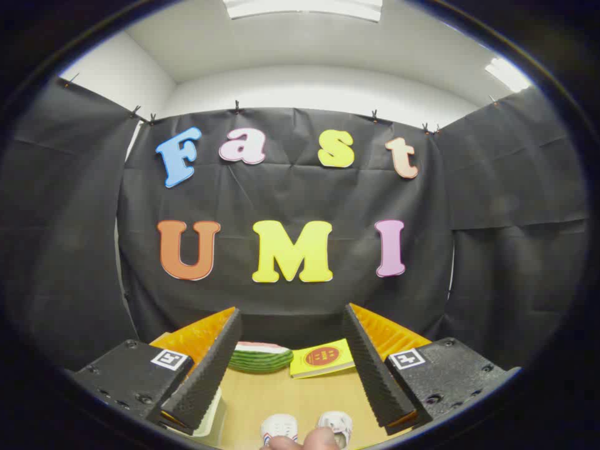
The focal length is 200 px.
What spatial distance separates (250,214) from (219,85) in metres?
1.44

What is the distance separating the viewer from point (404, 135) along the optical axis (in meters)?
1.07

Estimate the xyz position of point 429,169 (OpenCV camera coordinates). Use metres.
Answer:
(0.790, -0.394, 1.034)

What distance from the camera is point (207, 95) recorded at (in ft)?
4.02

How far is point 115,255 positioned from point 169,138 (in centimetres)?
86.8

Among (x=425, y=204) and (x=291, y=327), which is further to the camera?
(x=425, y=204)

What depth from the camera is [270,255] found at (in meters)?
0.91

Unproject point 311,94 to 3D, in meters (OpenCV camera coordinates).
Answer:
(0.099, -1.110, 1.219)

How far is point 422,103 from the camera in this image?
1281mm

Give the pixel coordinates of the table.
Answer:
[272,394]

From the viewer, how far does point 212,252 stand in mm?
888

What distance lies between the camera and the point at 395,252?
0.95 m

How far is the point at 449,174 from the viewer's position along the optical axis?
99.7 cm

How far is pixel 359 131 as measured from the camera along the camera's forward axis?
3.445ft

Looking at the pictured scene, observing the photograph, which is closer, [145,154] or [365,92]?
[145,154]

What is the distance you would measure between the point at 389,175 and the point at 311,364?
1.07m

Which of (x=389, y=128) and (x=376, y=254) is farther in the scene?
(x=389, y=128)

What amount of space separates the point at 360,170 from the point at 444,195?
0.58m
